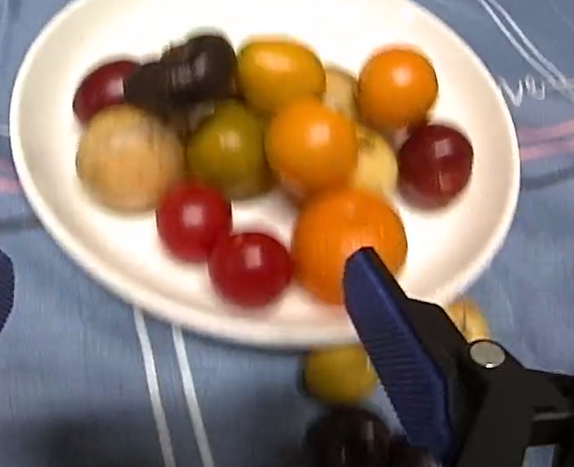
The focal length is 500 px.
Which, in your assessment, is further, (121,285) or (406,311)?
(121,285)

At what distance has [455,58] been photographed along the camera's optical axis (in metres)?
0.278

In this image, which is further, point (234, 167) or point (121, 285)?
point (234, 167)

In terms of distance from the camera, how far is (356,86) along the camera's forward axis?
233 millimetres

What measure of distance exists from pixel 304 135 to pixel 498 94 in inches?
5.55

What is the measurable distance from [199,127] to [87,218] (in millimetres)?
61

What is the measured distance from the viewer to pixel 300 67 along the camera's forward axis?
0.660 feet

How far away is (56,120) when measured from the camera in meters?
0.215

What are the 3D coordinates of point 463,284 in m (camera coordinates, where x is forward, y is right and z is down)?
(0.190, 0.070, 0.023)

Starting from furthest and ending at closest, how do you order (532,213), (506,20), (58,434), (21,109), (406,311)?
(506,20) → (532,213) → (21,109) → (58,434) → (406,311)

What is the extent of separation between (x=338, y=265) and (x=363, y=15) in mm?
196

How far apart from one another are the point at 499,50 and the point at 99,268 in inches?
12.33

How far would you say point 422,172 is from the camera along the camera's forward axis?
0.716 feet

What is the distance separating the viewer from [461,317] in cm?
19.0

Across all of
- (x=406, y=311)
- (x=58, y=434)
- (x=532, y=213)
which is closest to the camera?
(x=406, y=311)

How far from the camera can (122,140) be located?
184mm

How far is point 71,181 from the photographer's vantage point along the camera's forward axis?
0.204m

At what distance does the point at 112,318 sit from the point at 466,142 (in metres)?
0.171

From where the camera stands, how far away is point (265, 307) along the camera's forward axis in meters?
0.186

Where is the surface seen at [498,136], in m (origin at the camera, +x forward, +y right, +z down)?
(0.246, 0.114, -0.045)

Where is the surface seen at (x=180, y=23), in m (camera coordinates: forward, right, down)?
(0.280, -0.063, -0.128)

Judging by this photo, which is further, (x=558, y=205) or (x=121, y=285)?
(x=558, y=205)

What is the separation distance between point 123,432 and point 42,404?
3.2 cm
